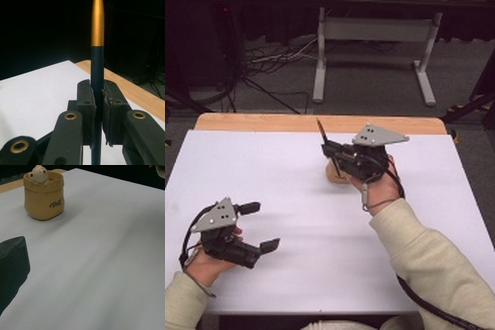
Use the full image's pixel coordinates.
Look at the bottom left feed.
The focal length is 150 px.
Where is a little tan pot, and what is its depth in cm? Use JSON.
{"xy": [43, 196], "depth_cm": 27.9}
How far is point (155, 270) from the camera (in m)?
0.24
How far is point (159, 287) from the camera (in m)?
0.22
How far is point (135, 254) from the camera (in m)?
0.26
